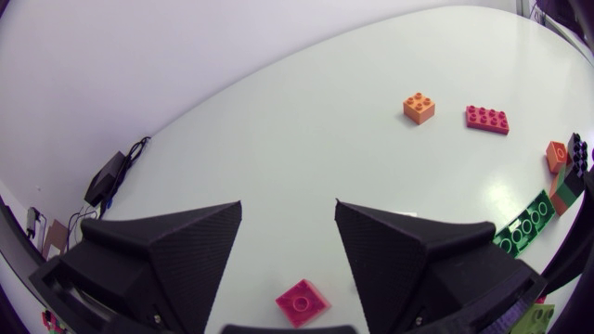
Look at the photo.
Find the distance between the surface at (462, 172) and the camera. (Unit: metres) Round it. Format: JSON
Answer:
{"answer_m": 0.16}
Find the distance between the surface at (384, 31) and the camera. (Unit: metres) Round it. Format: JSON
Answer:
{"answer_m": 0.44}
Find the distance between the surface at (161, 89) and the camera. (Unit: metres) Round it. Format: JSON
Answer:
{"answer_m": 0.54}
